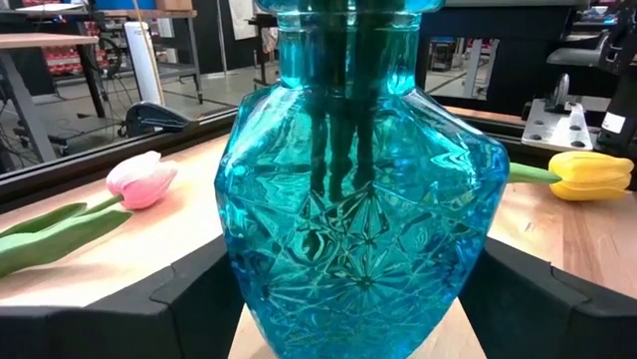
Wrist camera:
Operator: If a scanner moves across this frame left to right, which of the pink tulip at x=141, y=179 or the blue vase at x=359, y=189 gets scanned earlier?
Robot: the pink tulip
Operator: Which of the blue vase at x=359, y=189 or the yellow tulip at x=589, y=175 could the wrist camera touch with a shorter straight move?
Robot: the blue vase
Operator: Would a small leftward step of the gripper, as seen by the wrist camera, shrink its side-to-side gap to the pink tulip at x=141, y=179?
Robot: yes
Operator: In the OpenGL convention, where the camera looks down the negative z axis, which object has the more negative z value, the blue vase at x=359, y=189 or the yellow tulip at x=589, y=175?
Robot: the yellow tulip
Operator: If you cropped inward from the left edge of this photo, which would be cut off first, the yellow tulip at x=589, y=175 or the blue vase at x=359, y=189?
Robot: the blue vase
